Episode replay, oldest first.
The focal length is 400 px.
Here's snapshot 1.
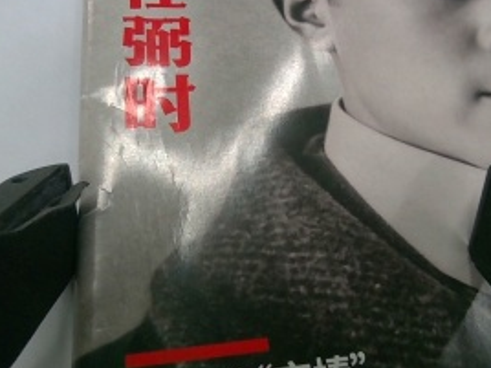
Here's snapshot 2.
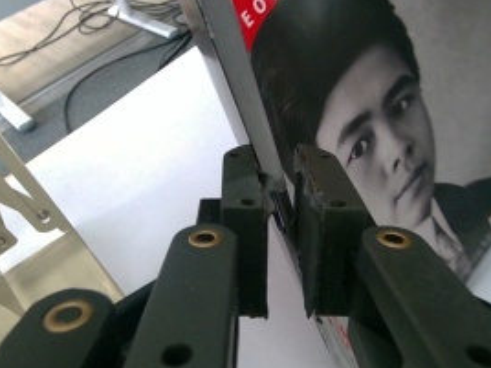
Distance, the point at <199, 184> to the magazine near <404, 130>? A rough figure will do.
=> 8 in.
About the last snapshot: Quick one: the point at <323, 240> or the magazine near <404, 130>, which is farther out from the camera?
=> The magazine near <404, 130>.
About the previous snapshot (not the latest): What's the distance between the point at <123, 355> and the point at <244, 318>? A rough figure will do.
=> 1 in.
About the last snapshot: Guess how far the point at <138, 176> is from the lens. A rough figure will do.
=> 15 in.
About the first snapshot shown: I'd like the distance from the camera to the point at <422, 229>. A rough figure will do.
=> 4 in.
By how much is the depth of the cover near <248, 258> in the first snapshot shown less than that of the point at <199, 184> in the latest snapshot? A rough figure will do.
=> 11 in.
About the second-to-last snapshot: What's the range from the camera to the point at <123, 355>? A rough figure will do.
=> 3 in.
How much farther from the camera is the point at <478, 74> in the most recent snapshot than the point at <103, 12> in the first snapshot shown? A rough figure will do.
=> 5 in.
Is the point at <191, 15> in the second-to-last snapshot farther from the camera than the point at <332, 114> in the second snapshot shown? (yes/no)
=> No.
